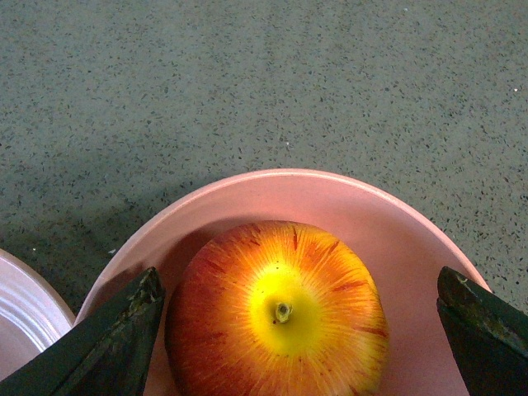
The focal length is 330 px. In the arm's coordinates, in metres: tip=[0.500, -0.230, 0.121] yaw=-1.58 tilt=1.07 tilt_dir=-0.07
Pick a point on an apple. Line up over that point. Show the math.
Apple: at (280, 309)
Where the gripper would land: (292, 271)
Offset right in the picture ~ -0.005 m
Offset up in the picture ~ -0.013 m
Picture right, in the arm's axes = (cos(yaw), sin(yaw)) = (cos(-1.58), sin(-1.58)) = (-0.009, -1.000)
Picture up, in the arm's axes = (-sin(yaw), cos(yaw)) = (1.000, -0.009)
Move = offset right * picture right + offset up * picture up = -0.005 * (-0.009, -1.000) + (-0.013) * (1.000, -0.009) = (-0.013, 0.005) m
New position = tip + move = (0.500, -0.230) + (-0.013, 0.005) = (0.487, -0.225) m
Length of the move = sqrt((-0.013)**2 + 0.005**2) = 0.014 m
Lined up already (within 0.02 m)? 0.014 < 0.02, so yes
